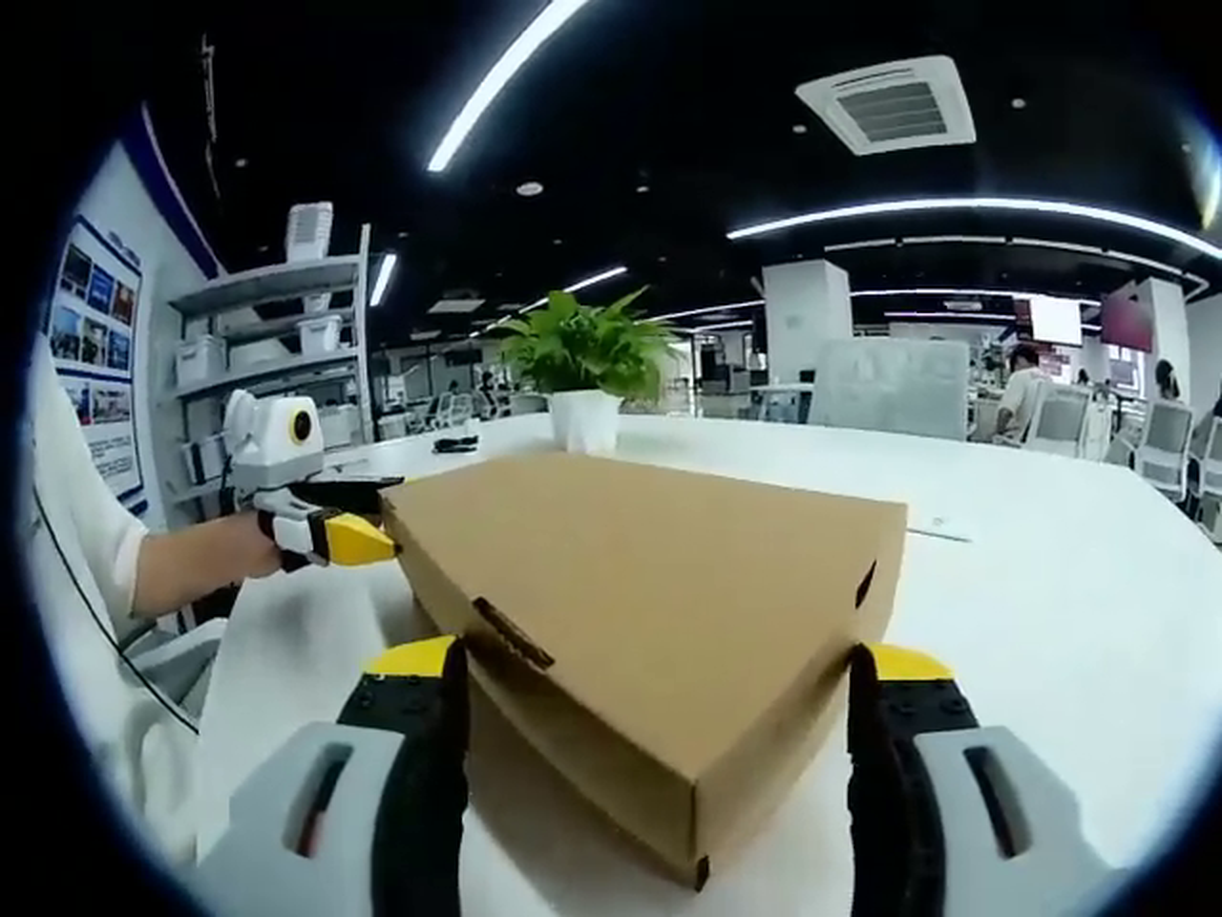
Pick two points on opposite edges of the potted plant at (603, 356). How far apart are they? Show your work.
Actual span: about 26.4 cm
Edges: (547, 392), (659, 323)
Span in pixels = sqrt((659 - 547)^2 + (392 - 323)^2) = 132 px
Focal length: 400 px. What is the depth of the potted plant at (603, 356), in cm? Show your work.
Distance = focal length * actual span / span in pixels = 400 * 26.4 / 132 = 80.0 cm
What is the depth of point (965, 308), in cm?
410.0
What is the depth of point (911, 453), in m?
0.63
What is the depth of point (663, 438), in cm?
92.7
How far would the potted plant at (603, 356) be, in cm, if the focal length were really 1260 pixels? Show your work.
Distance = focal length * actual span / span in pixels = 1260 * 26.4 / 132 = 252.0 cm
